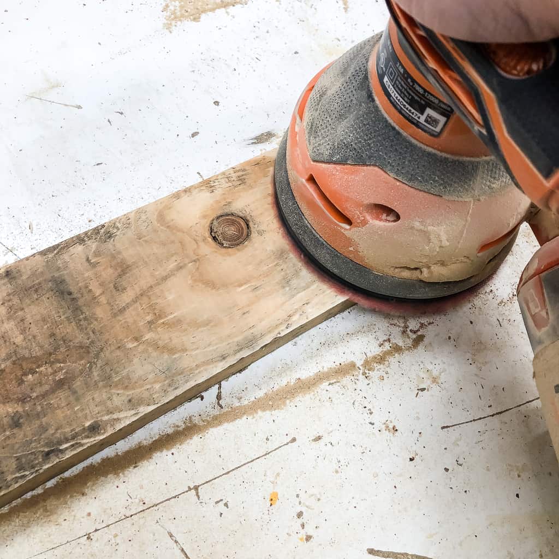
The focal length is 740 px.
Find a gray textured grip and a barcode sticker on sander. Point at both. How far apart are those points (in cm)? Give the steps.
Gray textured grip: pixel (384, 142), depth ~ 34.1 cm
Barcode sticker on sander: pixel (409, 92), depth ~ 32.4 cm
Difference in the image plane ~ 2.1 cm
Depth difference = 34.1 - 32.4 = 1.7 cm
Total distance = sqrt(difference in the image plane**2 + depth difference**2) = sqrt(2.1**2 + 1.7**2) = 2.7 cm
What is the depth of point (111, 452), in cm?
39.8
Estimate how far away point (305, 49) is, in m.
0.536
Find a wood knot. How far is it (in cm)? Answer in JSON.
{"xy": [230, 230], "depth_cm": 40.3}
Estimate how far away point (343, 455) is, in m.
0.406
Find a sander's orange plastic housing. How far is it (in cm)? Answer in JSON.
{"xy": [392, 180], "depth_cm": 34.3}
